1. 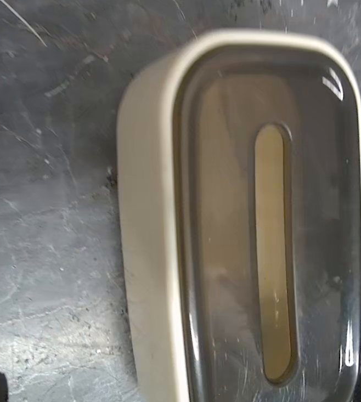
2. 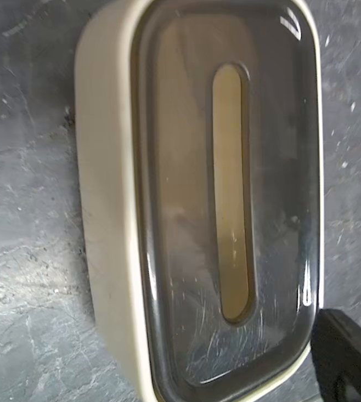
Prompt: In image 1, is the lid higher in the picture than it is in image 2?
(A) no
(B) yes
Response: (A)

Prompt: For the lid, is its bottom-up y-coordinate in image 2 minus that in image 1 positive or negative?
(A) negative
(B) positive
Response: (B)

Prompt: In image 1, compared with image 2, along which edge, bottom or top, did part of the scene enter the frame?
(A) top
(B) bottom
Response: (A)

